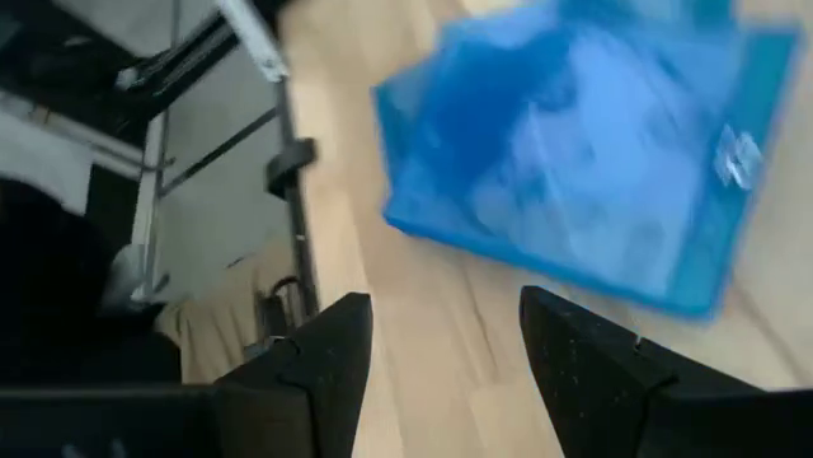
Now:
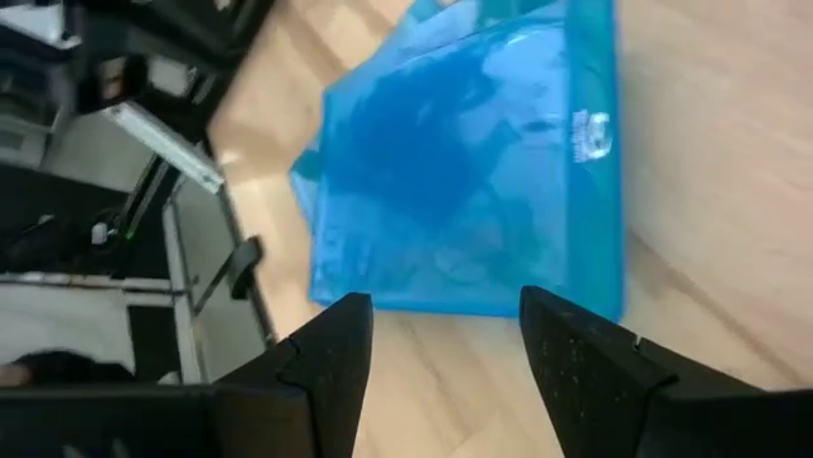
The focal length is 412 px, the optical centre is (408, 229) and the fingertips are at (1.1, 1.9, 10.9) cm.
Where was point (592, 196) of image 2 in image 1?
[717, 209]
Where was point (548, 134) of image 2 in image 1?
[690, 139]
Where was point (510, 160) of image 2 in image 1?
[646, 144]
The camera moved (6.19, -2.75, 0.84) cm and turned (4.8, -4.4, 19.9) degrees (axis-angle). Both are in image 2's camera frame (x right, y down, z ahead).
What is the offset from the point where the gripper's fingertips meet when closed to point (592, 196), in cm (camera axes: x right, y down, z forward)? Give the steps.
Same point in image 1: (717, 209)
Lens distortion: small
Without the rotation = (717, 209) rotated by (-4.8, 4.4, -19.9) degrees = (744, 128)
Shift in x = 744 − 592 = 152 px
Pixels from centre = 744 − 408 = 336 px
Depth = (focal length × move right − pixels from centre × move ahead) ÷ shift = (412 × 6.19 − 336 × 0.84) ÷ 152 = (2550.28 − 282.24) ÷ 152 = 2268.04 ÷ 152 = 14.9 cm
Right of the camera = (x − centre x) × depth ÷ focal length = (592 − 408) × 14.9 ÷ 412 = 6.7 cm
Down from the camera = (y − centre y) × depth ÷ focal length = (196 − 229) × 14.9 ÷ 412 = -1.2 cm
From the fingertips = (right, down, depth) − fingertips = (6.7, -1.2, 14.9) − (1.1, 1.9, 10.9) = (5.6, -3.1, 4.0) cm
Between the fingers? no
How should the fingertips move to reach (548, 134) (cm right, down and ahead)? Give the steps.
Same point in image 1: (690, 139)
Lens distortion: small
Without the rotation = (690, 139) rotated by (-4.8, 4.4, -19.9) degrees = (687, 72)
Shift in x = 687 − 548 = 139 px
Pixels from centre = 687 − 408 = 279 px
Depth = (focal length × move right − pixels from centre × move ahead) ÷ shift = (412 × 6.19 − 279 × 0.84) ÷ 139 = (2550.28 − 234.36) ÷ 139 = 2315.92 ÷ 139 = 16.7 cm
Right of the camera = (x − centre x) × depth ÷ focal length = (548 − 408) × 16.7 ÷ 412 = 5.7 cm
Down from the camera = (y − centre y) × depth ÷ focal length = (134 − 229) × 16.7 ÷ 412 = -3.9 cm
From the fingertips = (right, down, depth) − fingertips = (5.7, -3.9, 16.7) − (1.1, 1.9, 10.9) = (4.6, -5.8, 5.8) cm
Between the fingers? no
